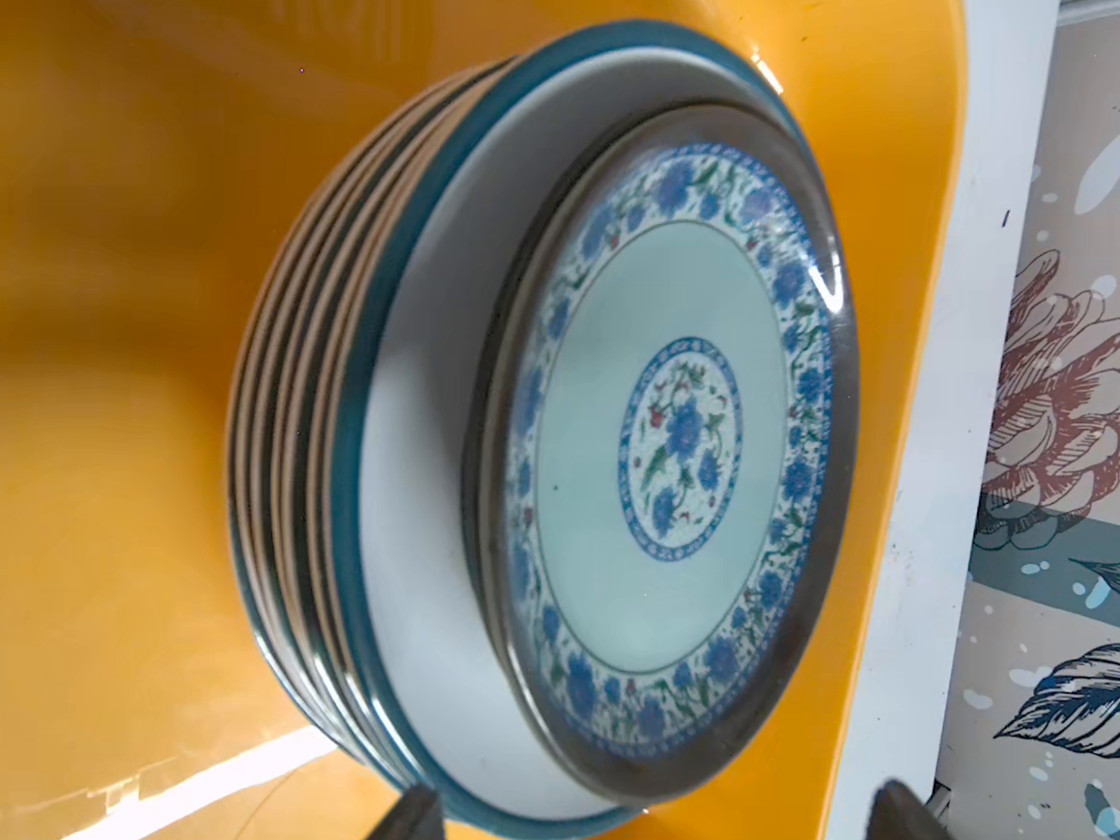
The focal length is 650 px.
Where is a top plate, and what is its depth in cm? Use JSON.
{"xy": [666, 441], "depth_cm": 15.9}
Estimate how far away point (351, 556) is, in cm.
10.2
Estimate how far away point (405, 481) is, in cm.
10.7
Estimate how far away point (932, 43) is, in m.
0.21
